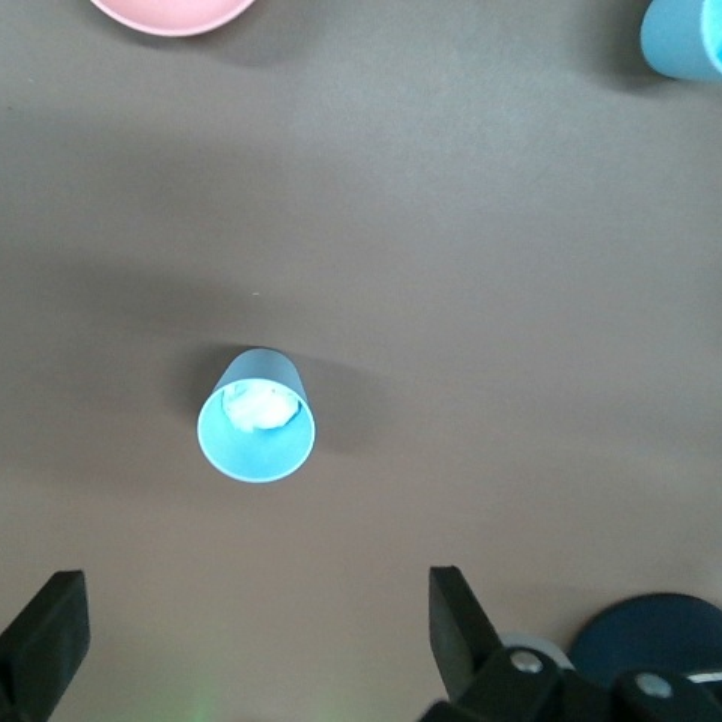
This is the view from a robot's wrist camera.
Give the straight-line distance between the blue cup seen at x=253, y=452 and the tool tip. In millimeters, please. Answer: 263 mm
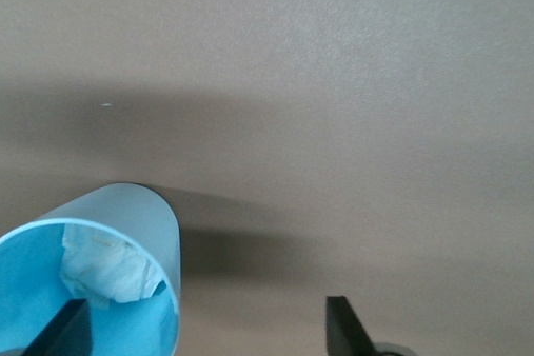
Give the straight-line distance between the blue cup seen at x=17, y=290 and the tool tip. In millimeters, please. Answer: 86 mm
